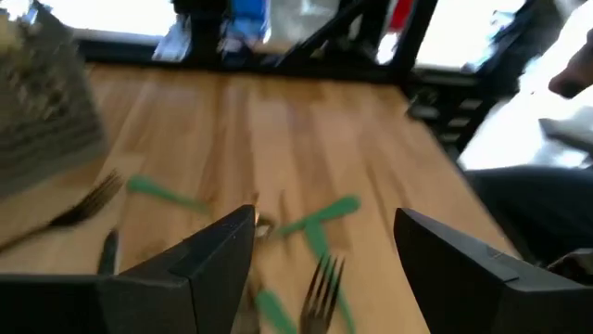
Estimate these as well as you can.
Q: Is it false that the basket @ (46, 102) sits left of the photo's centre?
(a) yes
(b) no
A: (b) no
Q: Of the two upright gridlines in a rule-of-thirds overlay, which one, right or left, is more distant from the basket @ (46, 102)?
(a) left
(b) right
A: (b) right
